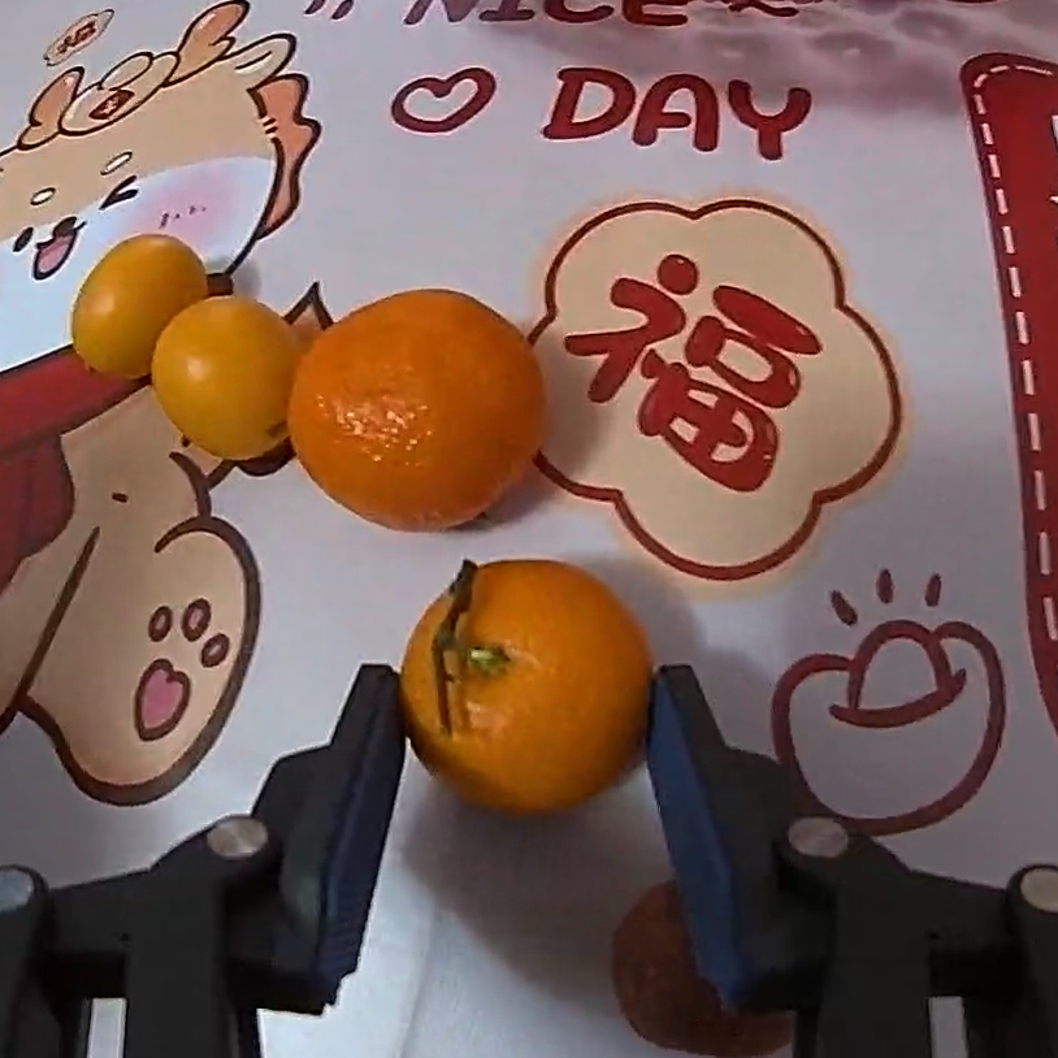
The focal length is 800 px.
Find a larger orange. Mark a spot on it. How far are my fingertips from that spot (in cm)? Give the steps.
Where the fingertips would meet: pixel (530, 697), depth ≈ 12.9 cm
Larger orange: pixel (416, 402), depth ≈ 12.5 cm
Ahead = object depth − fingertip depth = 12.5 − 12.9 = -0.4 cm
Right of the fingertips ≈ -1.8 cm
Down from the fingertips ≈ -4.9 cm
Total distance = √(ahead² + right² + down²) = √((-0.4)² + (-1.8)² + (-4.9)²) = 5.2 cm
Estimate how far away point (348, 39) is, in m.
0.23
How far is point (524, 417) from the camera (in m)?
0.13
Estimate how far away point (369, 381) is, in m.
0.13
